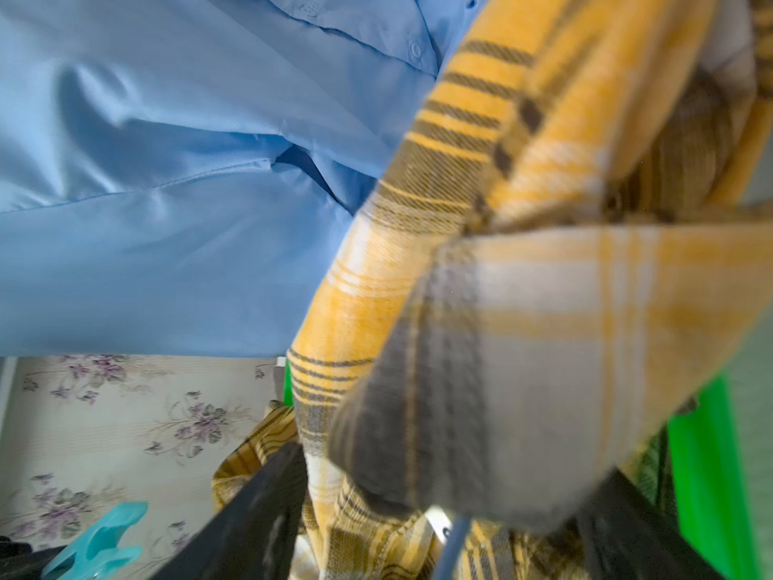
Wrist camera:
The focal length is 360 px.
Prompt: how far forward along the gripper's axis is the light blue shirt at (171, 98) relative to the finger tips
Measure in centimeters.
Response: Approximately 14.2 centimeters.

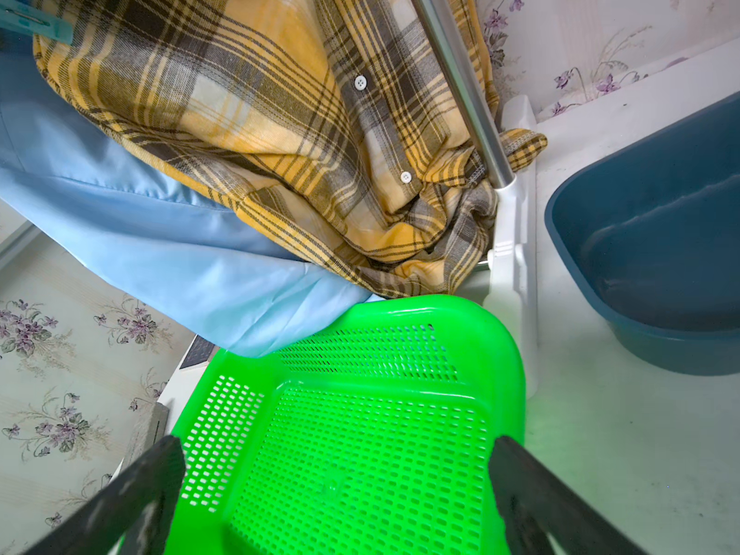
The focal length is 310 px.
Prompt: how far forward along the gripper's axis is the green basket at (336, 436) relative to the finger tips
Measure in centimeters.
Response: Approximately 15.9 centimeters.

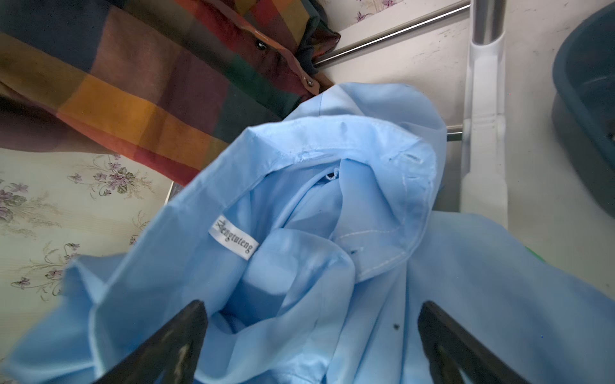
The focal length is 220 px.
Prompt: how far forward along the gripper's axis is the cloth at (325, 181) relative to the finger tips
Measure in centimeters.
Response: Approximately 9.1 centimeters.

